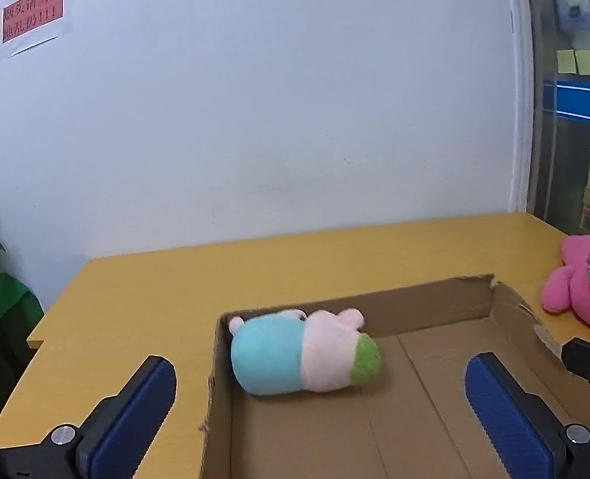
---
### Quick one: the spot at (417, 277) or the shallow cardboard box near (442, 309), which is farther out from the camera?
The spot at (417, 277).

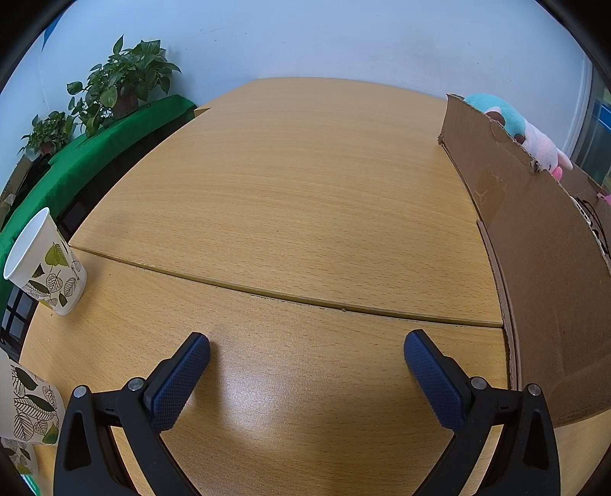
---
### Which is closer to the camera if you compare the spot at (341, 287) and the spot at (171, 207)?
The spot at (341, 287).

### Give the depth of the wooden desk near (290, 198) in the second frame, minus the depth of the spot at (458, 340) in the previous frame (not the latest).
-0.320 metres.

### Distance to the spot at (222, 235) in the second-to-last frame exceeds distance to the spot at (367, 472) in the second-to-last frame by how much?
~0.649 metres.

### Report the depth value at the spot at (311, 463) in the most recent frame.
~0.080 metres.

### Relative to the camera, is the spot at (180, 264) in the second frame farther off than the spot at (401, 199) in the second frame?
Nope.

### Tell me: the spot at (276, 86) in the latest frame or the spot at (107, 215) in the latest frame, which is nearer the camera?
The spot at (107, 215) in the latest frame.

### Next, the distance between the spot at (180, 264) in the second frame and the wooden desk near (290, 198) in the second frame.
~0.099 metres.

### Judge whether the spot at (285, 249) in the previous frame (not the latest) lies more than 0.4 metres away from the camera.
Yep.

